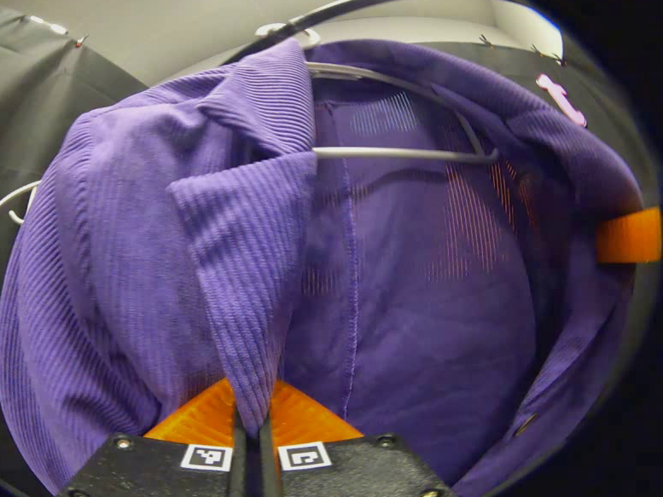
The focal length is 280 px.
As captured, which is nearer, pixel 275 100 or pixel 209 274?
pixel 209 274

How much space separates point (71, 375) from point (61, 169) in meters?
0.122

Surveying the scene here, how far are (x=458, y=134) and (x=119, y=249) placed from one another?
0.774 ft

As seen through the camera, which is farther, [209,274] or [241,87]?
[241,87]

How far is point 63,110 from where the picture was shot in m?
0.363

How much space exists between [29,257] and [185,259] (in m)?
0.089

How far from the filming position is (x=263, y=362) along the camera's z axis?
0.090 metres

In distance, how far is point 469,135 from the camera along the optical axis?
0.178 meters

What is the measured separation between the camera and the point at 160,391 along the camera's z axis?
9.4cm

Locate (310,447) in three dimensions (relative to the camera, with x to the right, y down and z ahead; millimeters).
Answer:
(0, 71, 65)

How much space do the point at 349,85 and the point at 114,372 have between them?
0.910 feet

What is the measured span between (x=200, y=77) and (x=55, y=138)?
0.635m

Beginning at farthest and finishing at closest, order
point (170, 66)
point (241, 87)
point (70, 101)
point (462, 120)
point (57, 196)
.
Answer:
point (170, 66) → point (70, 101) → point (462, 120) → point (241, 87) → point (57, 196)

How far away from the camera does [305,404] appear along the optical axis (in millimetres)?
100

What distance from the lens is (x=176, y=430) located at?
0.065 m

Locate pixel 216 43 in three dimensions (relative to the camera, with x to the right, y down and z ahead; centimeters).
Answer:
(-76.5, -196.5, 149.7)

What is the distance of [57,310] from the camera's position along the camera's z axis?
0.248ft

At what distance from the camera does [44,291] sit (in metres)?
0.072

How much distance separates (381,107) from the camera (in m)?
0.188

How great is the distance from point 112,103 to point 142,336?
3.162ft

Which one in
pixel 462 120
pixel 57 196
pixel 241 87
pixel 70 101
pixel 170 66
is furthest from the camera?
pixel 170 66

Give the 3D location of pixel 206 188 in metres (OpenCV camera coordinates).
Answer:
(-0.041, -0.023, 0.083)
